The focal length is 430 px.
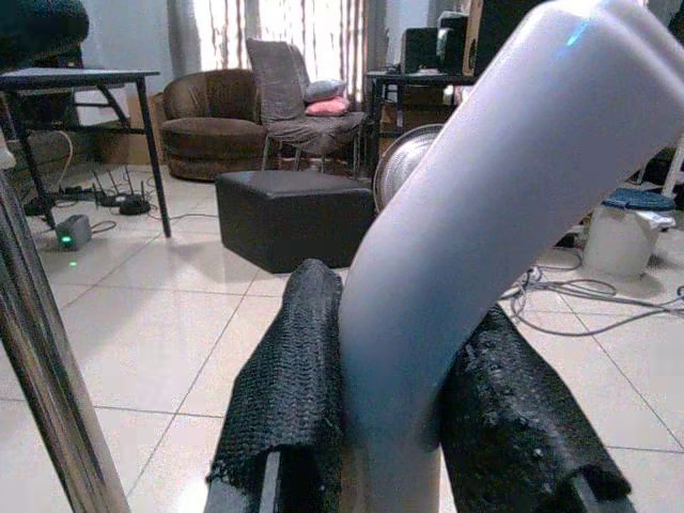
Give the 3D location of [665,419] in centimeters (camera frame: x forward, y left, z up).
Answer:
(91.4, -67.5, -34.8)

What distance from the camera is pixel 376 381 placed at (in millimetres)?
67

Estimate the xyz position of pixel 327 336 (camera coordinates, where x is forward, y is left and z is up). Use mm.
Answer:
(69, 3, -13)

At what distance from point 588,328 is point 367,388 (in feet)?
4.378

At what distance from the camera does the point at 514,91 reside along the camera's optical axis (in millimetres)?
61

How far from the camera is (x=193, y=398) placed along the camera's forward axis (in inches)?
37.33

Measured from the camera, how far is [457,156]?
0.208ft

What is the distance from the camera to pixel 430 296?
0.063 meters

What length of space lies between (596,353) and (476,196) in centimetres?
124.5

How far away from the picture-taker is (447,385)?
67mm

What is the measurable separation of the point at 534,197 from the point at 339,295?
0.125ft

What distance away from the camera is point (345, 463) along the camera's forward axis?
0.075 meters

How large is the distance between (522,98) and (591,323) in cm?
137.2

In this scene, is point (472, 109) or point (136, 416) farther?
point (136, 416)

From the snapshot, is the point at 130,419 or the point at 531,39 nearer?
the point at 531,39

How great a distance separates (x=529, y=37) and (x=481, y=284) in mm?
36

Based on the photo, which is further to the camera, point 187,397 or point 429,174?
point 187,397

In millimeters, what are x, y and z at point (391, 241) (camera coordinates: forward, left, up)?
(66, -7, 2)

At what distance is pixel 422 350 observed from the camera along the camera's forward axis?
6.5cm

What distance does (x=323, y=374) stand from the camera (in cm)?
6.1

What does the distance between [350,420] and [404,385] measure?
0.48 inches
